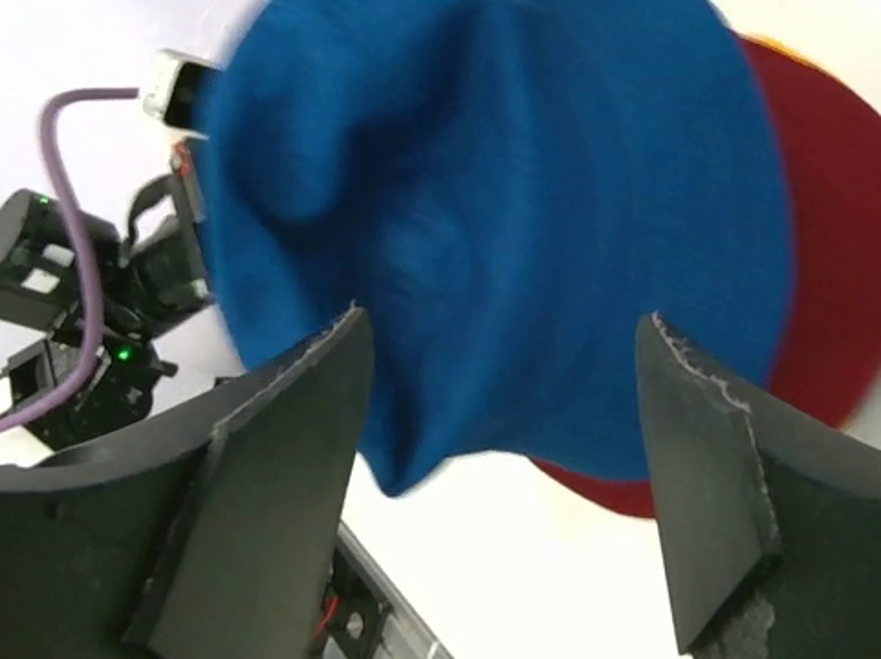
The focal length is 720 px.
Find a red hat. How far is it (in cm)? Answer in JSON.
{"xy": [856, 193], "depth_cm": 27.1}
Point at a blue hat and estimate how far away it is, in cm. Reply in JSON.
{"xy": [510, 151], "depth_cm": 21.3}
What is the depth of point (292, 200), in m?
0.217
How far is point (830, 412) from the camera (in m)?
0.277
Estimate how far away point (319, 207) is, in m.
0.220
